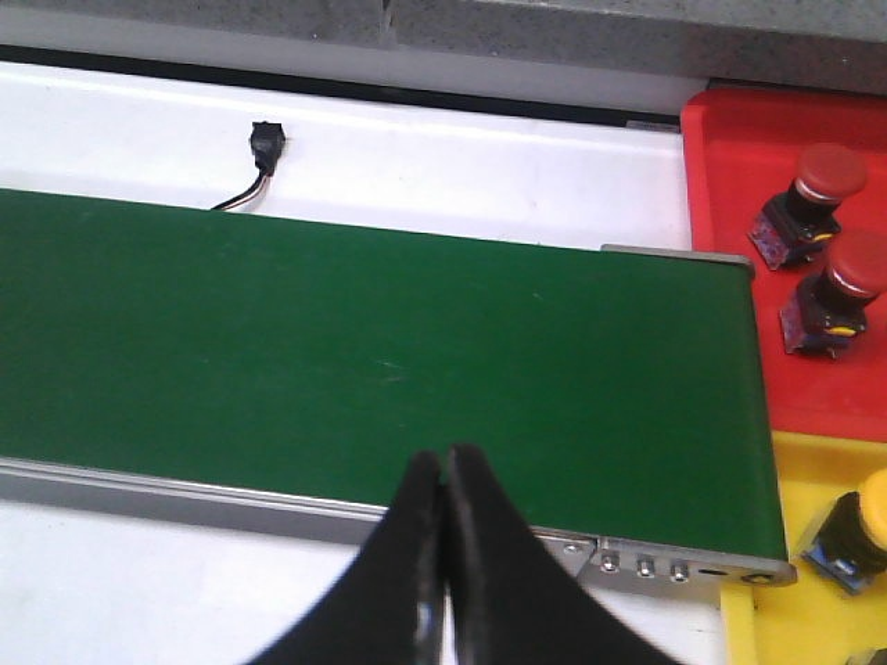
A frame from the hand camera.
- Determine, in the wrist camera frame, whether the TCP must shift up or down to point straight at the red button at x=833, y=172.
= up
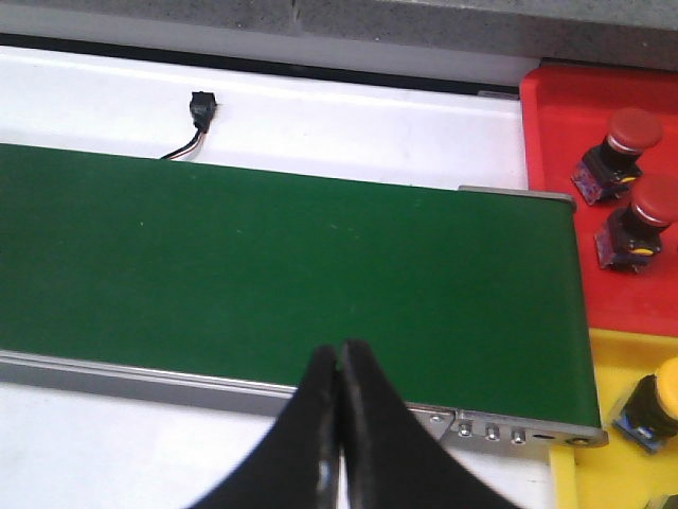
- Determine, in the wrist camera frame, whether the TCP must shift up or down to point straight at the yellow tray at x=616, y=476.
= down
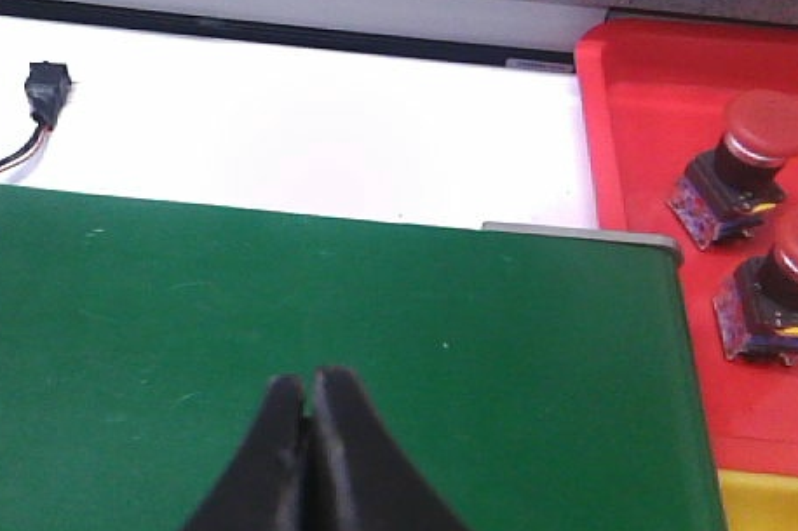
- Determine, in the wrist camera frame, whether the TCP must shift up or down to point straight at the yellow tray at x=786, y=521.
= down
